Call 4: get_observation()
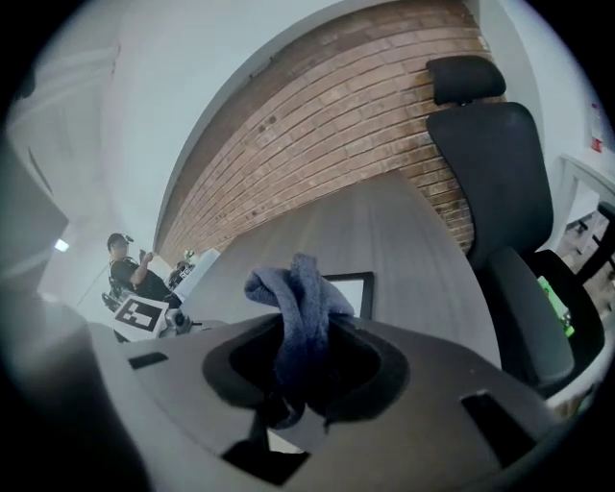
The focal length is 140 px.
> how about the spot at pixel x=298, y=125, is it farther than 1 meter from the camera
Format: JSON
{"result": false}
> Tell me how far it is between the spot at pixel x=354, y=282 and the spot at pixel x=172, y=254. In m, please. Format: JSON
{"result_m": 3.176}
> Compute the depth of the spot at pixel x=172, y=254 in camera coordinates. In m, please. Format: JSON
{"result_m": 2.124}
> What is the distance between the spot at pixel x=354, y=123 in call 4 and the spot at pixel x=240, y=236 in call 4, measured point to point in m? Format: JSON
{"result_m": 0.979}
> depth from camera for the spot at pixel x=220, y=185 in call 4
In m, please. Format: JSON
{"result_m": 0.860}
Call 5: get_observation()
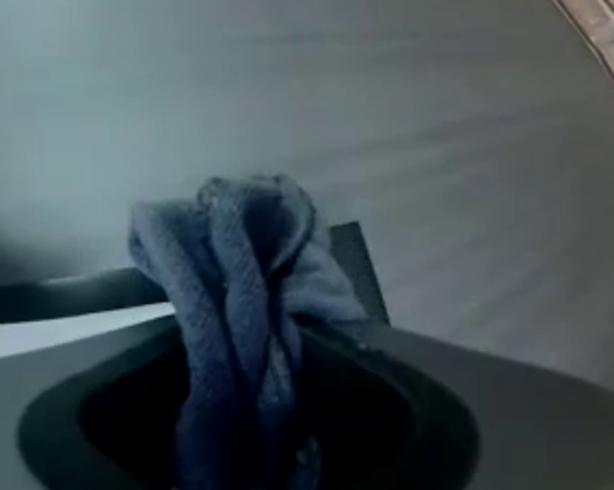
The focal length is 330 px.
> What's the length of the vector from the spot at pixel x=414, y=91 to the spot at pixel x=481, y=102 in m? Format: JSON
{"result_m": 0.065}
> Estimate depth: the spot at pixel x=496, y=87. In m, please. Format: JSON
{"result_m": 0.234}
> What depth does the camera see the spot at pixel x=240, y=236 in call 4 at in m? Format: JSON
{"result_m": 1.024}
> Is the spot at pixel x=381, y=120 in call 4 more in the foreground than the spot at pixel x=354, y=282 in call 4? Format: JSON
{"result": false}
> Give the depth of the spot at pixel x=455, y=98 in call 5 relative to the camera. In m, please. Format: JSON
{"result_m": 0.212}
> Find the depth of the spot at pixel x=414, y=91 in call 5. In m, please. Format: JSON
{"result_m": 0.198}
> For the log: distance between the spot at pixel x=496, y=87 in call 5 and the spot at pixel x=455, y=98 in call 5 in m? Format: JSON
{"result_m": 0.059}
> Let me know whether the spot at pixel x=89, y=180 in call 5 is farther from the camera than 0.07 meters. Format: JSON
{"result": true}
